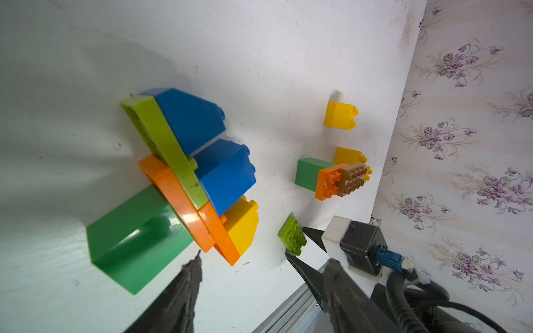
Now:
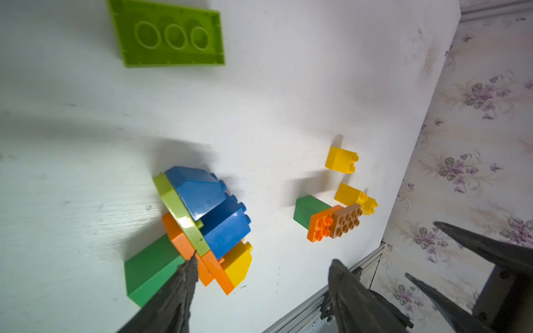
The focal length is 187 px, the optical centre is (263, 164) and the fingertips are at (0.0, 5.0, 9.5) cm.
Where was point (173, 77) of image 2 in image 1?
out of view
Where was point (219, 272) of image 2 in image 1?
[221, 234]
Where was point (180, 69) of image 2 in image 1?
out of view
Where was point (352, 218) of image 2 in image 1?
[358, 175]
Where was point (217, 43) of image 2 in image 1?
out of view
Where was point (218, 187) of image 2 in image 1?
[216, 111]
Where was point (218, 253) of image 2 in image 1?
[218, 208]
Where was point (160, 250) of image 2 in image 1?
[141, 203]
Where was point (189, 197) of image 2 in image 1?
[178, 121]
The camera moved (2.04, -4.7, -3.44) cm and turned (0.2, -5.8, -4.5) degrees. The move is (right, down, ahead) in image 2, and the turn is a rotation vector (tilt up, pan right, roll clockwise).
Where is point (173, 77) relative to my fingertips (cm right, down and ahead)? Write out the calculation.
Same point in image 1: out of view, so can't triangulate
Depth by eye ≈ 13.4 cm
Right of the camera ≈ -6.4 cm
Down from the camera ≈ -5.8 cm
From the fingertips = (right, down, depth) − fingertips = (-6.4, -5.8, 13.4) − (0.0, 5.0, 9.5) = (-6.4, -10.8, 3.9) cm
Between the fingers? no
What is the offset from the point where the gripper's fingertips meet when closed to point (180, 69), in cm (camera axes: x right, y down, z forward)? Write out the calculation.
Same point in image 1: out of view, so can't triangulate
Depth by eye ≈ 13.5 cm
Right of the camera ≈ -6.0 cm
Down from the camera ≈ -6.4 cm
From the fingertips = (right, down, depth) − fingertips = (-6.0, -6.4, 13.5) − (0.0, 5.0, 9.5) = (-6.0, -11.4, 4.0) cm
Between the fingers? no
